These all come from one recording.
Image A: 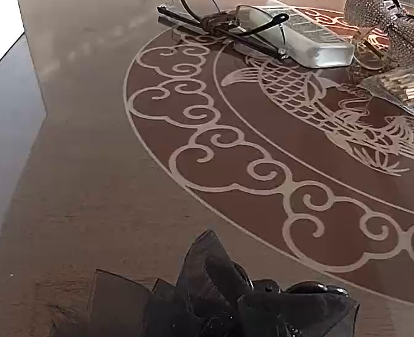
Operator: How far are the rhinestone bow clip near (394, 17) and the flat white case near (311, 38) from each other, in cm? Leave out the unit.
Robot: 6.4
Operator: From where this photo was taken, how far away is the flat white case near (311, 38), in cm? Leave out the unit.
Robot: 25.8
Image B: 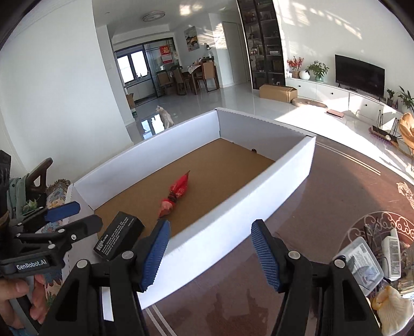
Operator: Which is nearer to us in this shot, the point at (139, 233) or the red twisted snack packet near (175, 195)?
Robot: point at (139, 233)
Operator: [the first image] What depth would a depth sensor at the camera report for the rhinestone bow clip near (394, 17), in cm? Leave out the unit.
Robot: 23.2
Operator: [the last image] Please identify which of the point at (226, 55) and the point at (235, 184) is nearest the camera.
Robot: point at (235, 184)
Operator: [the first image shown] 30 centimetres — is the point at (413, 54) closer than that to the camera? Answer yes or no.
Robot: yes
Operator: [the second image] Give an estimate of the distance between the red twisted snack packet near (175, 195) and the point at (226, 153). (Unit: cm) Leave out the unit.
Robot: 18.5
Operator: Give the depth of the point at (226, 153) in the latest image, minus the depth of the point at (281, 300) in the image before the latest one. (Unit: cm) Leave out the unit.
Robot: 33.7
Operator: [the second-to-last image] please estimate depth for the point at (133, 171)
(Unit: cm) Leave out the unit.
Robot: 17.4
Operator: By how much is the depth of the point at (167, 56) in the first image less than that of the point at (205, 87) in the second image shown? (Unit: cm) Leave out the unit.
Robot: 368.6
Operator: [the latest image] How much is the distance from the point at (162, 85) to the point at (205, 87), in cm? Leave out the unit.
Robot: 148.2
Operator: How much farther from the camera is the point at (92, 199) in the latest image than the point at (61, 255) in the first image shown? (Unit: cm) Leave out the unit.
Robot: 19.8
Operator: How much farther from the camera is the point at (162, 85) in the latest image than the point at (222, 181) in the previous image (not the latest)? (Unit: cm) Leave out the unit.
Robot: 430.7
